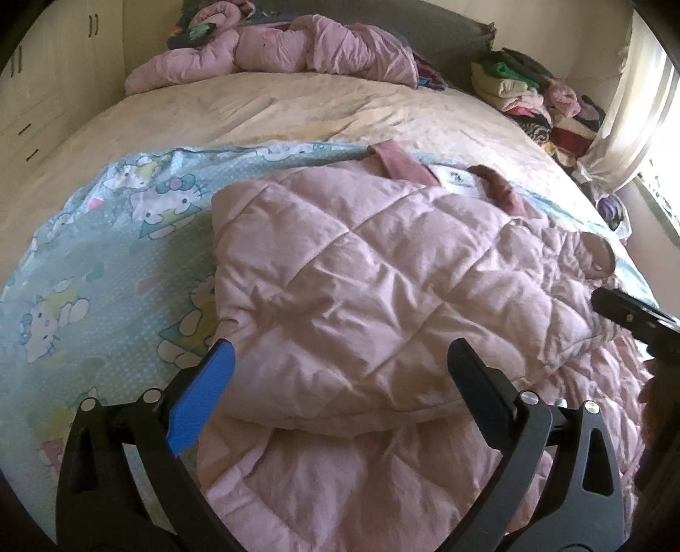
Operator: Figure out whether pixel x=366, y=45 or pixel x=427, y=242 is nearer the camera.
Robot: Pixel x=427, y=242.
Operator: From where the camera stands, is pixel x=498, y=393 or pixel x=501, y=102 closer?
Robot: Pixel x=498, y=393.
Operator: How far are pixel x=498, y=393 and pixel x=501, y=102 from each other? Give it in cm.
Robot: 168.6 centimetres.
Operator: Which has the lower depth value, pixel x=264, y=51 or pixel x=401, y=158?
Robot: Pixel x=401, y=158.
Operator: Pixel x=226, y=345 is how far from the camera? Give it in cm.
Robot: 9.8 centimetres.
Operator: how far apart pixel x=264, y=51 and pixel x=366, y=45
Give it in cm.
Robot: 42.7 centimetres.
